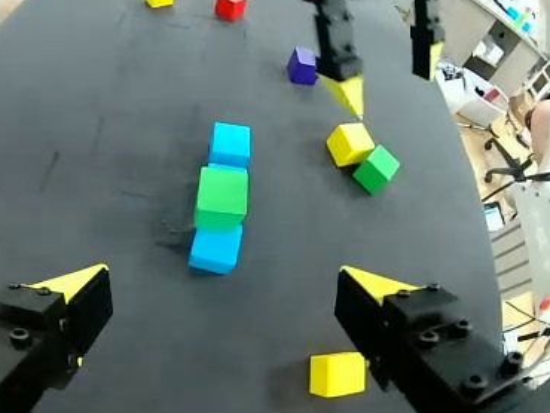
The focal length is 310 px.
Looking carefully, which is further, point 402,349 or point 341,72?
point 341,72

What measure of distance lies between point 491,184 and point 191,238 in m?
2.032

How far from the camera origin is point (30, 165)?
204mm

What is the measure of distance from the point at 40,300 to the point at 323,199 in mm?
247

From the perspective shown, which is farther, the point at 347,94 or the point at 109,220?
the point at 109,220

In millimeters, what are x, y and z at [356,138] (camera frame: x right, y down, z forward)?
(79, -62, 288)

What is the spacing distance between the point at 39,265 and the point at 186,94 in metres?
0.209

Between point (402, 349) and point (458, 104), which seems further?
point (458, 104)

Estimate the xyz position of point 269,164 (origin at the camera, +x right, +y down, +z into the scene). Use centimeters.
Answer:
(-0.5, -3.8, 28.2)

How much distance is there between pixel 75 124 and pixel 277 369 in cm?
26.7

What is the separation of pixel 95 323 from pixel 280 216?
190 mm

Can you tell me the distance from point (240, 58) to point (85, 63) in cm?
17.8

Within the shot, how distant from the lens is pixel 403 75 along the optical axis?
16.90 inches

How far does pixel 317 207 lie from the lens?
0.279m

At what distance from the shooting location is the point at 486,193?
1592 mm

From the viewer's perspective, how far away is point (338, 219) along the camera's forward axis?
281mm

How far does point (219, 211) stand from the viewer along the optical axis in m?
0.185

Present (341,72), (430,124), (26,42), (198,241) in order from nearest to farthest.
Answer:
1. (341,72)
2. (198,241)
3. (26,42)
4. (430,124)

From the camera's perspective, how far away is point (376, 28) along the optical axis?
18.78 inches

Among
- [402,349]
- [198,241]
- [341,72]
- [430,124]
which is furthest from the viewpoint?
[430,124]

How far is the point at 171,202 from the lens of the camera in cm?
23.8

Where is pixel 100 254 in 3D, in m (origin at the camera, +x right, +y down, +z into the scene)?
(-0.125, 0.040, 0.202)

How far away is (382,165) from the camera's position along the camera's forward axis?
0.284 m
